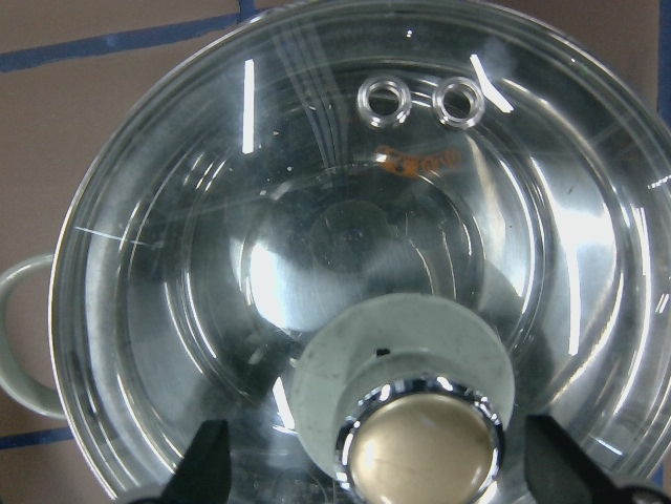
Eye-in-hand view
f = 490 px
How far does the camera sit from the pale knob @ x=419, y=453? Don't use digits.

Five inches.

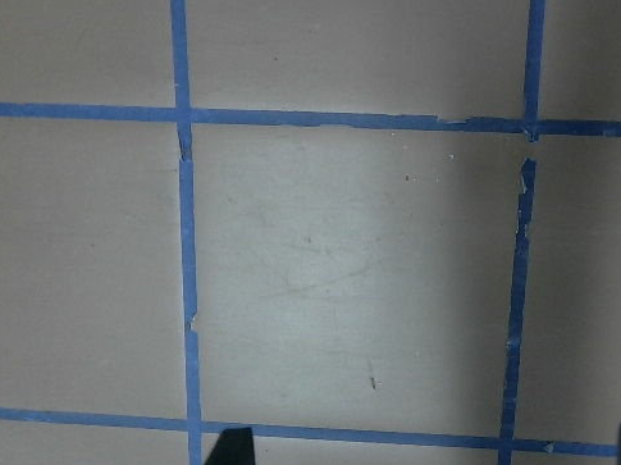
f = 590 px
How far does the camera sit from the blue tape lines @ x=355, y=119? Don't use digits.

Sixteen inches.

